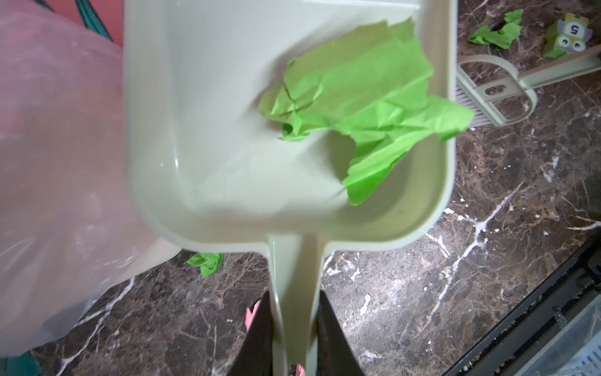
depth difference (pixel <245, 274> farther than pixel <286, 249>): 26.9 cm
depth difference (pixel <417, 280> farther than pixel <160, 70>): 24.9 cm
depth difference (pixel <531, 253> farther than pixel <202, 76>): 24.1 cm
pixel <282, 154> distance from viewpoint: 9.3 cm
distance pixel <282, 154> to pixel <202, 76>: 4.5 cm
